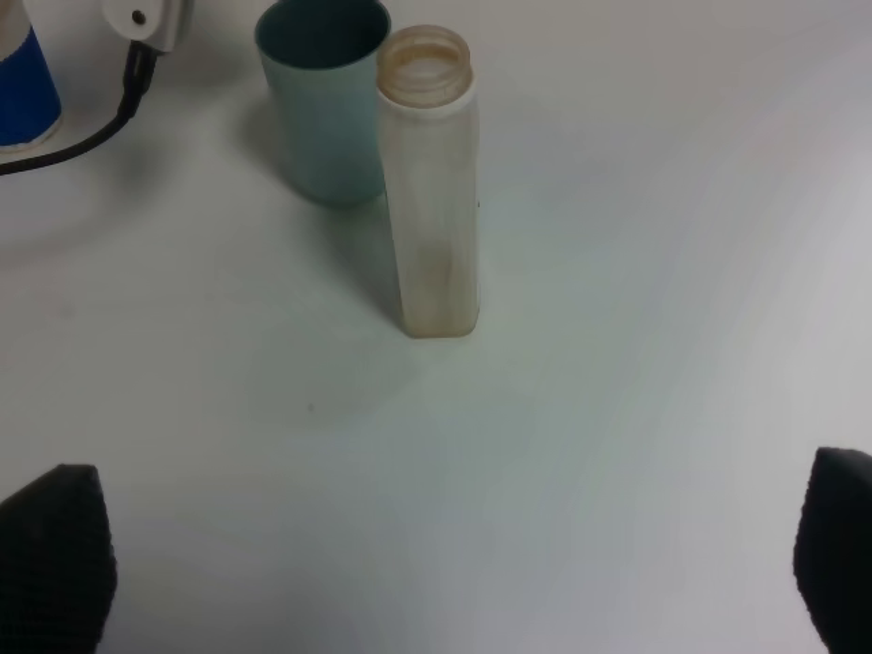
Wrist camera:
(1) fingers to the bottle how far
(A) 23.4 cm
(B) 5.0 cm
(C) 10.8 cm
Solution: (A) 23.4 cm
